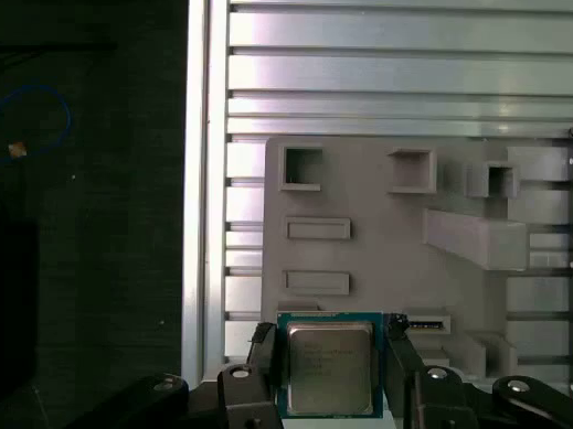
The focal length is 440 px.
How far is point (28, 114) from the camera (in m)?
1.133
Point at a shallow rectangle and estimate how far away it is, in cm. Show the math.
Position in the image: (300, 282)
Opposite edges: (284, 282), (348, 282)
Size in the image = 348 − 284 = 64 px
Real size ≈ 4.1 cm
Distance = focal length × real size ÷ size in the image = 440 × 4.1 ÷ 64 = 28.2 cm
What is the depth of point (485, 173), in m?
0.251
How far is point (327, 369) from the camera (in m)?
0.146
